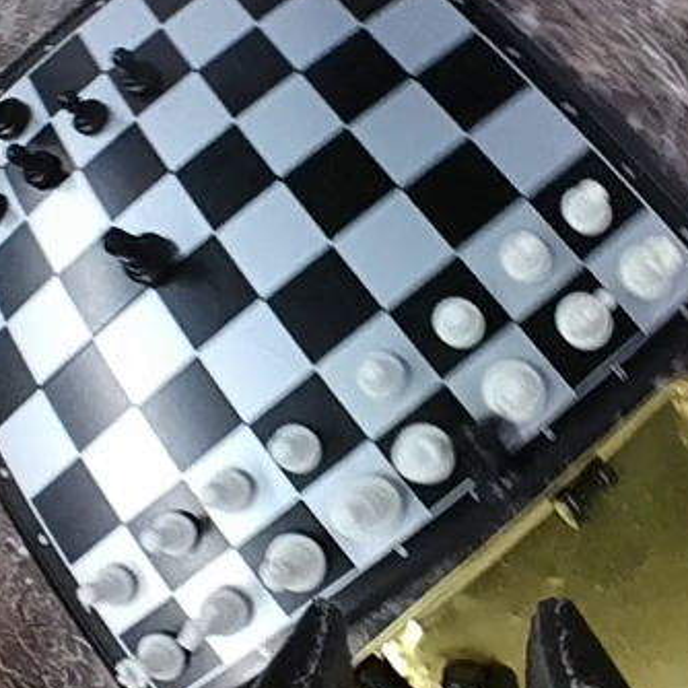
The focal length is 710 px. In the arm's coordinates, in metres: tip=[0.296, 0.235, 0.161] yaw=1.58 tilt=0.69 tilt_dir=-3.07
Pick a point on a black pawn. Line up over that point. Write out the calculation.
Black pawn: pixel (40, 167)
Where the gripper would land: (462, 527)
Error right in the image ≈ -0.171 m
Error up in the image ≈ 0.133 m
Image right, in the arm's axes = (cos(yaw), sin(yaw)) = (cos(1.58), sin(1.58)) = (-0.009, 1.000)
Image up, in the arm's axes = (-sin(yaw), cos(yaw)) = (-1.000, -0.009)
Move = error right × image right + error up × image up = -0.171 × (-0.009, 1.000) + 0.133 × (-1.000, -0.009) = (-0.131, -0.172) m
Target = tip + move = (0.296, 0.235) + (-0.131, -0.172) = (0.165, 0.063) m
Length of the move = √((-0.131)² + (-0.172)²) = 0.216 m
Lined up before moving (within 0.02 m)? 0.216 ≥ 0.02, so no
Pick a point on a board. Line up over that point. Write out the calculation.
Board: pixel (342, 143)
Where the gripper would land: (462, 527)
Error right in the image ≈ -0.043 m
Error up in the image ≈ 0.137 m
Image right, in the arm's axes = (cos(yaw), sin(yaw)) = (cos(1.58), sin(1.58)) = (-0.009, 1.000)
Image up, in the arm's axes = (-sin(yaw), cos(yaw)) = (-1.000, -0.009)
Move = error right × image right + error up × image up = -0.043 × (-0.009, 1.000) + 0.137 × (-1.000, -0.009) = (-0.137, -0.044) m
Target = tip + move = (0.296, 0.235) + (-0.137, -0.044) = (0.159, 0.191) m
Length of the move = √((-0.137)² + (-0.044)²) = 0.144 m
Lined up before moving (within 0.02 m)? 0.144 ≥ 0.02, so no
